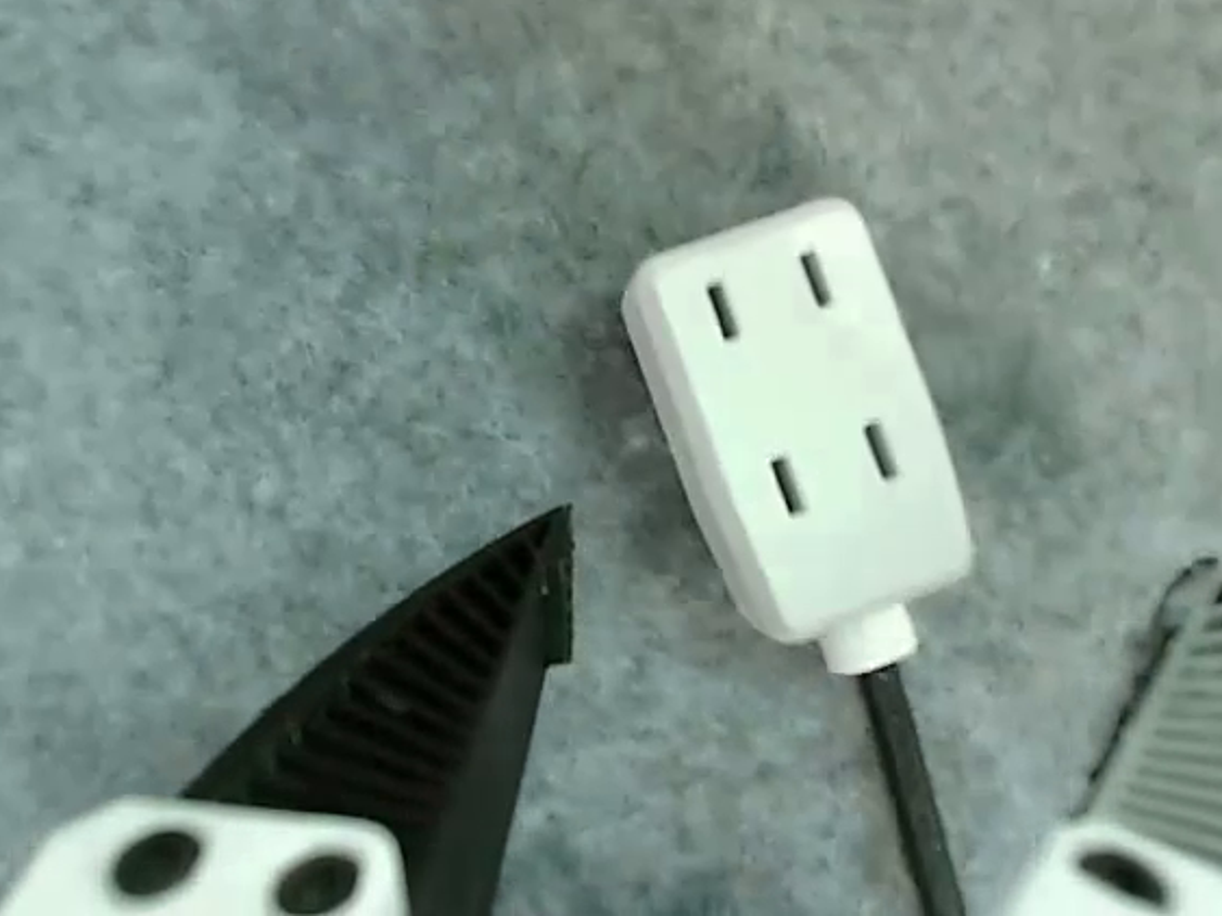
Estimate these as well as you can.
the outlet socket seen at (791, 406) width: 2.9 centimeters
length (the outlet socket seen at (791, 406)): 5.2 centimeters
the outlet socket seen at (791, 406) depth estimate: 10.5 centimeters
